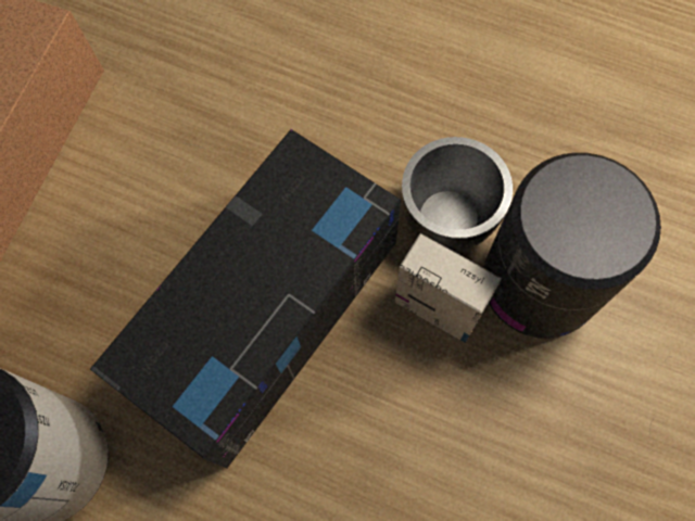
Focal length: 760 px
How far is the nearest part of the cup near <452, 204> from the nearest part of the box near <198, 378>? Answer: 0.6 centimetres
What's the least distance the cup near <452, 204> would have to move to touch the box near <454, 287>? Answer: 1.2 centimetres
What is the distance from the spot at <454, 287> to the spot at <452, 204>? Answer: 10.4 centimetres
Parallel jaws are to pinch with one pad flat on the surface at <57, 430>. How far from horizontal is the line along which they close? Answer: 0°
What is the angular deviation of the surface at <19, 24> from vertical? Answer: 90°
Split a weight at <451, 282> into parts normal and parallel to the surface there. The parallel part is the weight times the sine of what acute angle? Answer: 0°
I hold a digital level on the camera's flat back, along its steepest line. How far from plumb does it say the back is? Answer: 71°
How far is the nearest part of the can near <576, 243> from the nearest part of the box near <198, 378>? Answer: 5.7 centimetres
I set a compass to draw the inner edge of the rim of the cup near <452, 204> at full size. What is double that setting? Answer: 5.6 centimetres
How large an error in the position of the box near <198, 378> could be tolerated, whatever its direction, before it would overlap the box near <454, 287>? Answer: 2.0 centimetres
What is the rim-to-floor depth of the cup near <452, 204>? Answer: 4.8 centimetres
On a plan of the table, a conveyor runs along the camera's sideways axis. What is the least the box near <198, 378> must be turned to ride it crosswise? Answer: 40°
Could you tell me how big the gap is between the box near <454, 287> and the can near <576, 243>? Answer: 0.5 centimetres
